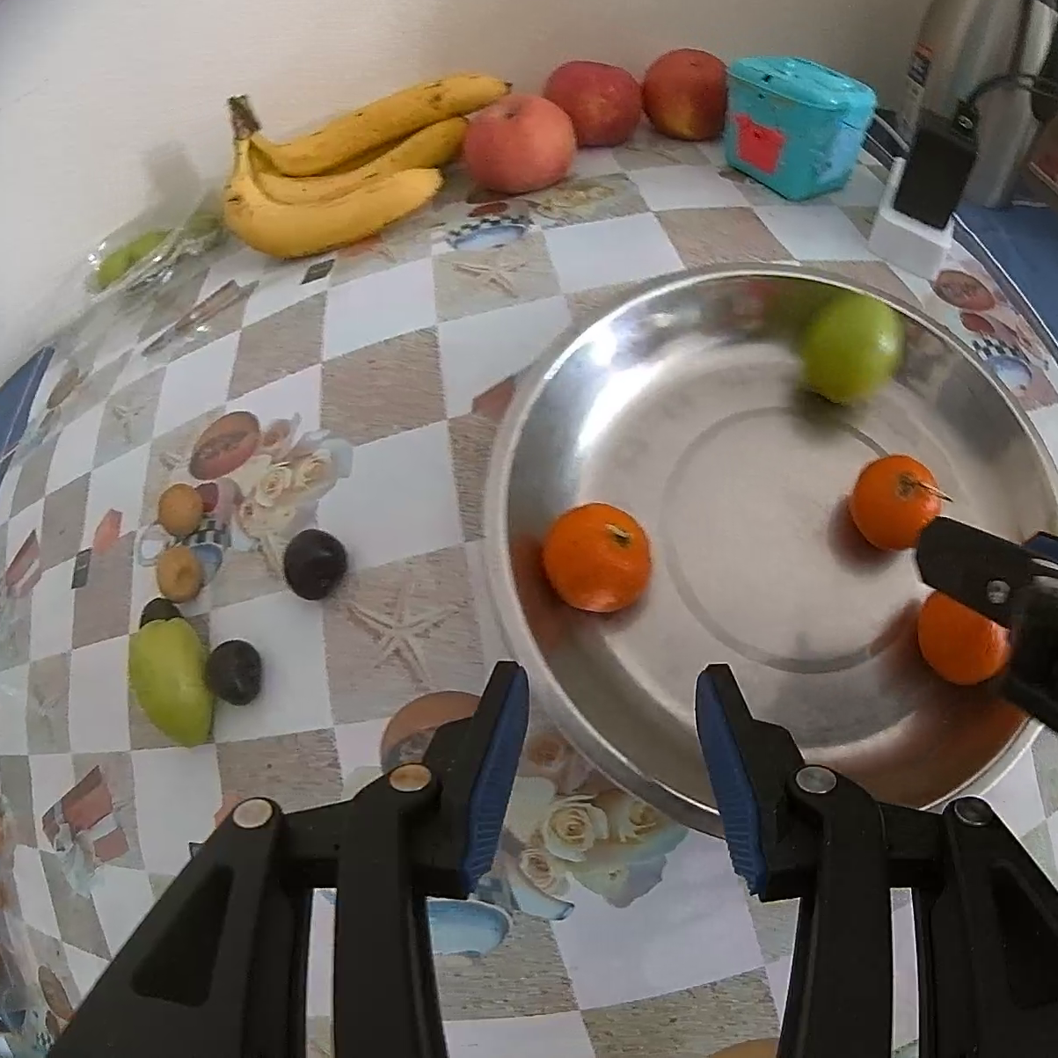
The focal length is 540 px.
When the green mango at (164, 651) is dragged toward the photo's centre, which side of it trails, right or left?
left
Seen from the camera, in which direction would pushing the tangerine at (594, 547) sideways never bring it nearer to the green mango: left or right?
right
